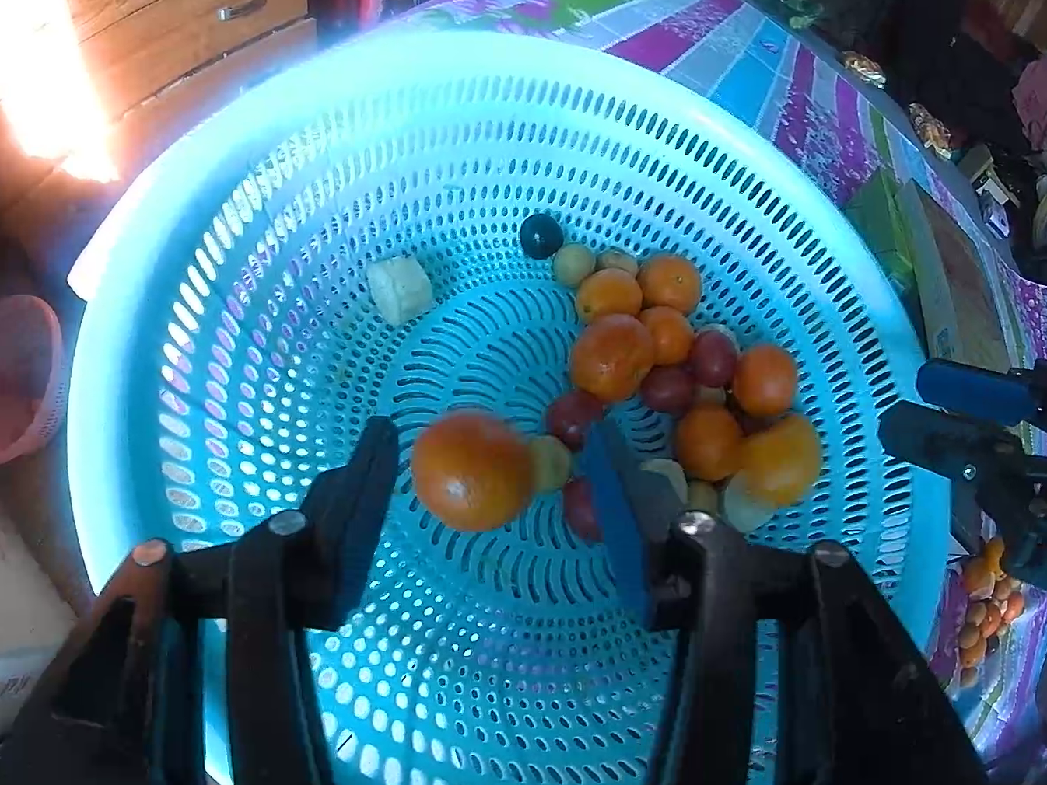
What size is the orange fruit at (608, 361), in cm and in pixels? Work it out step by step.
True size ≈ 4.1 cm
Endpoints: (589, 391), (637, 319)
Size in pixels = √((637 − 589)² + (391 − 319)²) = 87 px
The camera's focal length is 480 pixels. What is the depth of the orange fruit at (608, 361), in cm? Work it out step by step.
Distance = focal length × true size ÷ size in pixels = 480 × 4.1 ÷ 87 = 22.6 cm
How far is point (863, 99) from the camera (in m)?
0.660
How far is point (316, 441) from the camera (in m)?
0.191
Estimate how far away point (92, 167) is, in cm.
63.2
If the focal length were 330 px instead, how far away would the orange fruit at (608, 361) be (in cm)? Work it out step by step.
Distance = focal length × true size ÷ size in pixels = 330 × 4.1 ÷ 87 = 15.6 cm
